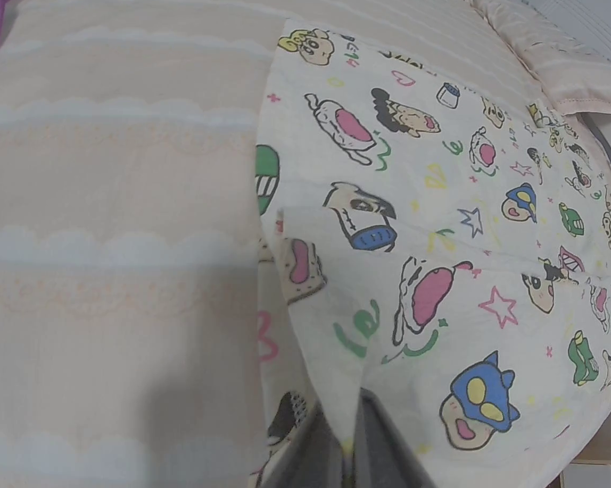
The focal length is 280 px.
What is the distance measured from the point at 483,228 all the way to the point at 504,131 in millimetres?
168

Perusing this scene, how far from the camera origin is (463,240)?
0.145 m

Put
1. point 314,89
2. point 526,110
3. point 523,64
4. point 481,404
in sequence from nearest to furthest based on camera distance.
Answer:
1. point 481,404
2. point 314,89
3. point 526,110
4. point 523,64

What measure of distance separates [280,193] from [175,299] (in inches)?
2.52

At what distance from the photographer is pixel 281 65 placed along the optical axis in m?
0.169

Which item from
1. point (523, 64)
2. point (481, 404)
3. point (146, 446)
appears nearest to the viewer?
point (146, 446)

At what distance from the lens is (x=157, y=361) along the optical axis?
3.47 inches

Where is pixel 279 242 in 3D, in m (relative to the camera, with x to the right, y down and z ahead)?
(-0.011, -0.001, 0.116)

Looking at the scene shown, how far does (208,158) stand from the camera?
0.418 feet

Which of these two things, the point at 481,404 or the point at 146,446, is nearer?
the point at 146,446

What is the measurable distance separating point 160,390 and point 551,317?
0.729ft

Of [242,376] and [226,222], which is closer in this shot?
[242,376]

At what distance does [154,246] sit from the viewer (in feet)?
0.344

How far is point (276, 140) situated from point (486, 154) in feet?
0.615

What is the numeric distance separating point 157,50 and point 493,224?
0.257 meters

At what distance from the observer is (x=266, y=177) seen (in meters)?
0.131

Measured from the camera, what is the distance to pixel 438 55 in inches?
11.05

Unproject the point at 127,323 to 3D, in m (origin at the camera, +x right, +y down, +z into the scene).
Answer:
(-0.065, 0.028, 0.090)

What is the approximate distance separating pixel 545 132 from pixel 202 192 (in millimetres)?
423

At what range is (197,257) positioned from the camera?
10.8 centimetres

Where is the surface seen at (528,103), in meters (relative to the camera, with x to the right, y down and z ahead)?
(0.378, -0.252, 0.352)

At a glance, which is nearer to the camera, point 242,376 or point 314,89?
point 242,376

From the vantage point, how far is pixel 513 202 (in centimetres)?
18.8
